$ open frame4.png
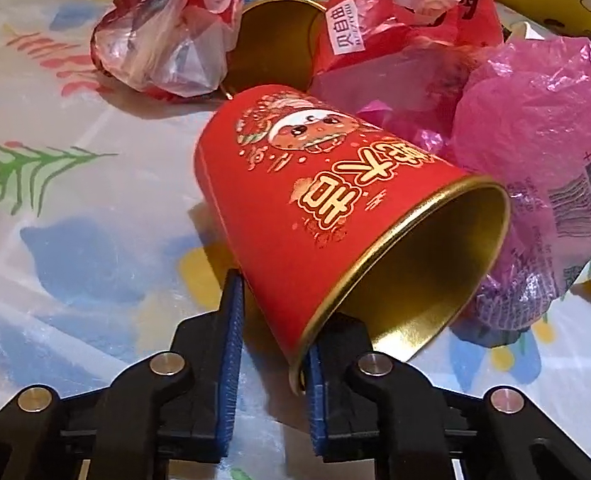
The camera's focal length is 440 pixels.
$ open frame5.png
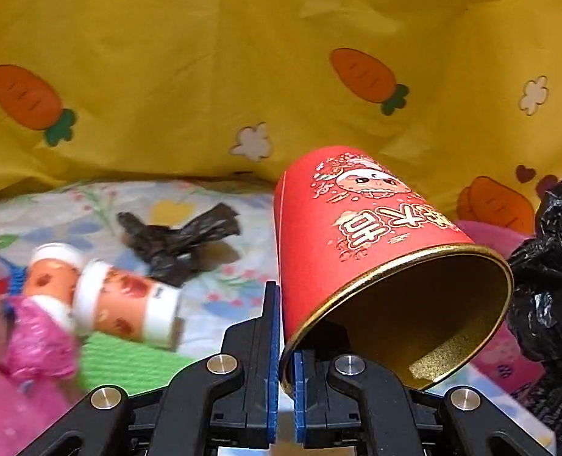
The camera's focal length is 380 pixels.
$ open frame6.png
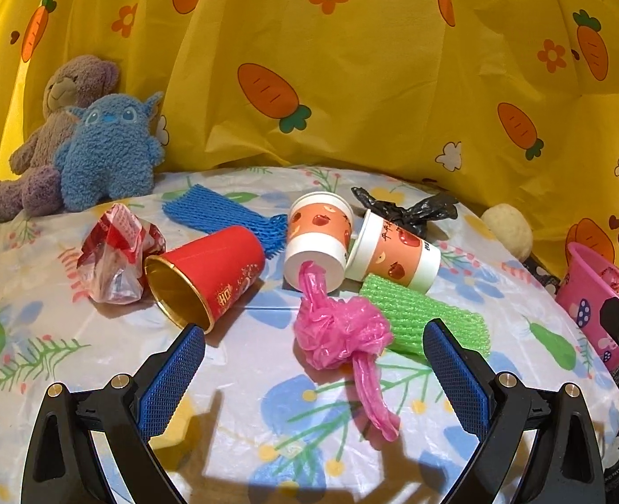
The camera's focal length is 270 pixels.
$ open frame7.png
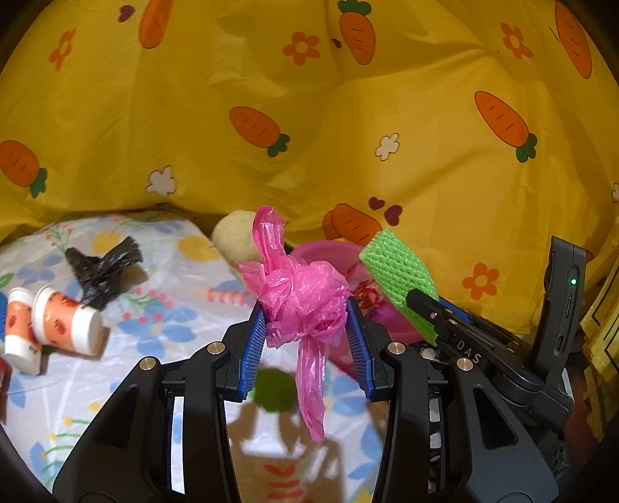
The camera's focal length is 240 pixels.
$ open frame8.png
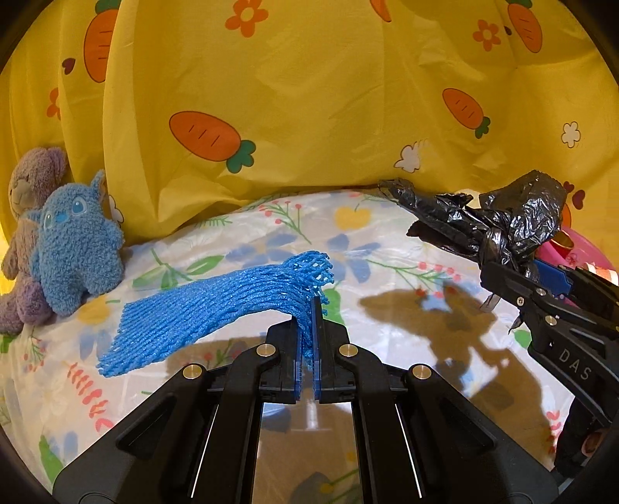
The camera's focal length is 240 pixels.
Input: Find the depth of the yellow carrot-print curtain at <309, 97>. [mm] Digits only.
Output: 301
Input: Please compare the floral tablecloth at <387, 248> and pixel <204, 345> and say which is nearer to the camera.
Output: pixel <204, 345>
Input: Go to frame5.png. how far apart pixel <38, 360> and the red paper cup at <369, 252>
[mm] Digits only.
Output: 227
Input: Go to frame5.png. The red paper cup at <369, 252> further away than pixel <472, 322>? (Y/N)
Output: N
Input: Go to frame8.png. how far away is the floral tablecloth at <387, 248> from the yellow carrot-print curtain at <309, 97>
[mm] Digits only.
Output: 253
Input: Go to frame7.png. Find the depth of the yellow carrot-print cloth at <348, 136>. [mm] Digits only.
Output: 523
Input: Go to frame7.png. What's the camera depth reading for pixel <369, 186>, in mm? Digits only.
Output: 497
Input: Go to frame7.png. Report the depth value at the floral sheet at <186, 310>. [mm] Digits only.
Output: 279
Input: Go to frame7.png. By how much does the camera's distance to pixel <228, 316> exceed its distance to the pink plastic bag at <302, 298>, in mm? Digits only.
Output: 181
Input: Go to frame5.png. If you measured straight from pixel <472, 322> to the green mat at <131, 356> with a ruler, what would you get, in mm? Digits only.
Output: 235
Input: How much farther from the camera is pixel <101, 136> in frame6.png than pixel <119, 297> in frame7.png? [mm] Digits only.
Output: 49
